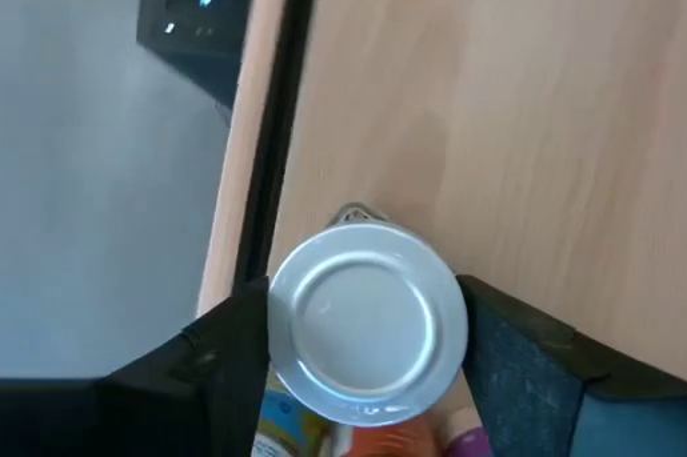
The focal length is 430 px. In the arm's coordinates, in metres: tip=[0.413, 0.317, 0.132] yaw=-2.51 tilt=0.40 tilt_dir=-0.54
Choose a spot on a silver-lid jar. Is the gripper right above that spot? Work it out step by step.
Silver-lid jar: at (367, 320)
Going straight down, the gripper lands at: (360, 296)
Error right in the image ≈ 0.003 m
Error up in the image ≈ -0.002 m
Image right, in the arm's axes = (cos(yaw), sin(yaw)) = (cos(-2.51), sin(-2.51)) = (-0.807, -0.590)
Image up, in the arm's axes = (-sin(yaw), cos(yaw)) = (0.590, -0.807)
Move = error right × image right + error up × image up = 0.003 × (-0.807, -0.590) + (-0.002) × (0.590, -0.807) = (-0.004, 0.000) m
Goal = tip + move = (0.413, 0.317) + (-0.004, 0.000) = (0.409, 0.317) m
Distance to move = √((-0.004)² + 0.000²) = 0.004 m
Lined up (within 0.02 m)? 0.004 < 0.02, so yes
